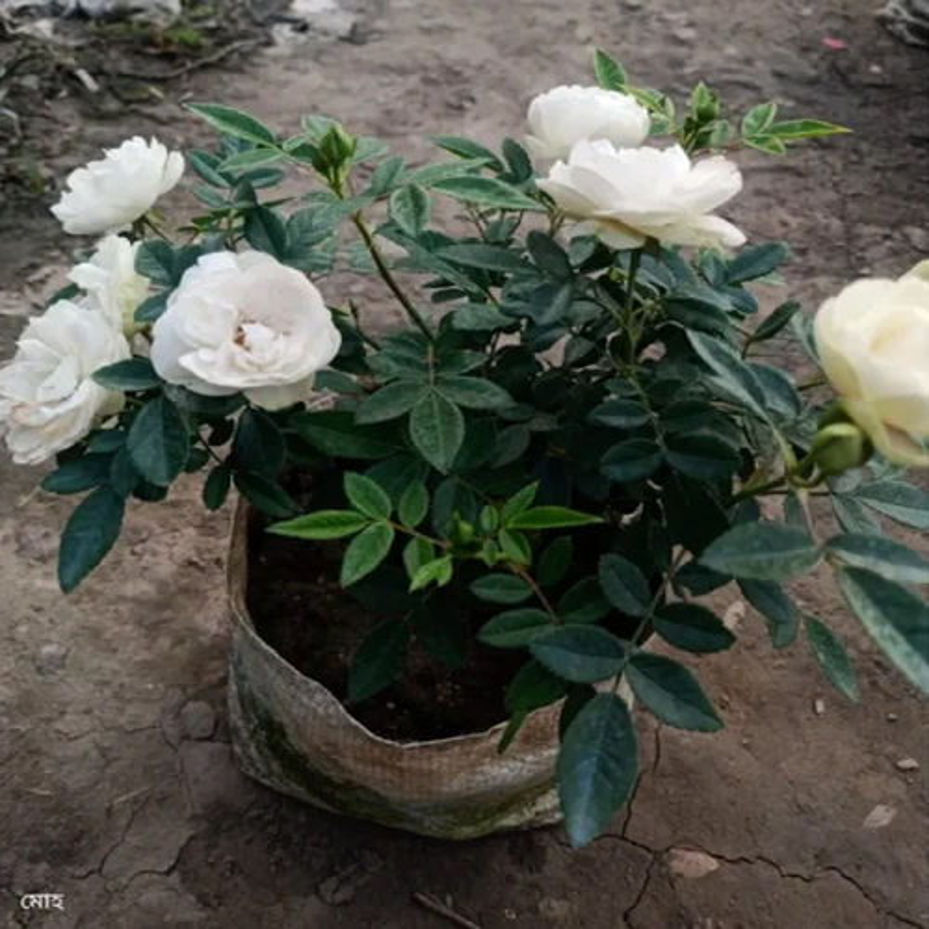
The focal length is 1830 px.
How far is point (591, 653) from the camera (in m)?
0.960
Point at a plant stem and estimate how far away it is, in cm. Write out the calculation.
Location: (389, 275)
Edge pixels: (353, 214), (430, 340)
Apparent size = sqrt((430 - 353)^2 + (340 - 214)^2) = 148 px
Real size: about 8.5 cm
Distance from the camera = focal length * real size / apparent size = 1830 * 8.5 / 148 = 105.1 cm
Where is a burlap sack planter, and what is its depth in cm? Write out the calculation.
Location: (370, 762)
Edge pixels: (229, 677), (556, 822)
Apparent size = sqrt((556 - 229)^2 + (822 - 677)^2) = 358 px
Real size: about 23.0 cm
Distance from the camera = focal length * real size / apparent size = 1830 * 23.0 / 358 = 117.6 cm
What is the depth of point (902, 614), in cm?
85.7
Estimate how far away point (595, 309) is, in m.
1.046
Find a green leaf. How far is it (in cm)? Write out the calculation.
Location: (597, 766)
Edge pixels: (580, 846), (610, 693)
Apparent size = sqrt((610 - 580)^2 + (846 - 693)^2) = 156 px
Real size: about 7.8 cm
Distance from the camera = focal length * real size / apparent size = 1830 * 7.8 / 156 = 91.5 cm
